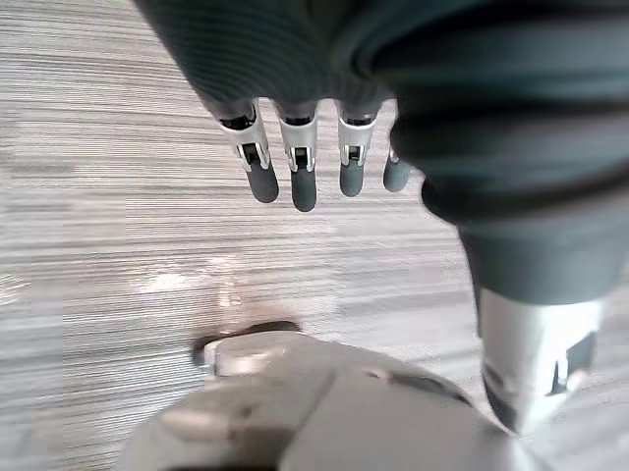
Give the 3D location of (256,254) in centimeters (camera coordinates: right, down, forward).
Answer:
(-12.2, 1.9, 54.0)

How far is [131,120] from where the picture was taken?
0.516 metres

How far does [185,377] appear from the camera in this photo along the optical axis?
0.483 m

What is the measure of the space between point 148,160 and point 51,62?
0.228 meters

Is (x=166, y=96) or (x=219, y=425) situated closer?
(x=219, y=425)

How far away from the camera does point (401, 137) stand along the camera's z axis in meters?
0.060

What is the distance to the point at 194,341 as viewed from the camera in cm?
49.2

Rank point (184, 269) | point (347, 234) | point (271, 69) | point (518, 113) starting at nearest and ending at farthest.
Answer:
point (518, 113) → point (271, 69) → point (184, 269) → point (347, 234)

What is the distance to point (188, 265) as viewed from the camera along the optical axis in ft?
1.662

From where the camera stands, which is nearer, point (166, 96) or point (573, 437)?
point (166, 96)

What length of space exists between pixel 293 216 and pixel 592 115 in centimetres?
54.0

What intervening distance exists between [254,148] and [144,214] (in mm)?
452

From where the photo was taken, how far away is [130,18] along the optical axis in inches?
21.47

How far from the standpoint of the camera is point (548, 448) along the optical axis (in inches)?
25.81

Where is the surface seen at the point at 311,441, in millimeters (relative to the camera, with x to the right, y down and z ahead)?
(-4, 62, 94)

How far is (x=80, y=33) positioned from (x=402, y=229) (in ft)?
2.287

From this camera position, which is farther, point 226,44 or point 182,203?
point 182,203

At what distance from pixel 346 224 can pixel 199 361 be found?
36.2cm

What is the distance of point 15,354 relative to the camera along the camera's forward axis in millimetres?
425

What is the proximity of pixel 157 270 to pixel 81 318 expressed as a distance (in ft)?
0.412

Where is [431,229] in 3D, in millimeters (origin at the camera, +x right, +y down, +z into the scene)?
(242, -34, 658)

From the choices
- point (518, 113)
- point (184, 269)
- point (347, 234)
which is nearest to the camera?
point (518, 113)

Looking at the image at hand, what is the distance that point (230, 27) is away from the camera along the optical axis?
0.196 feet
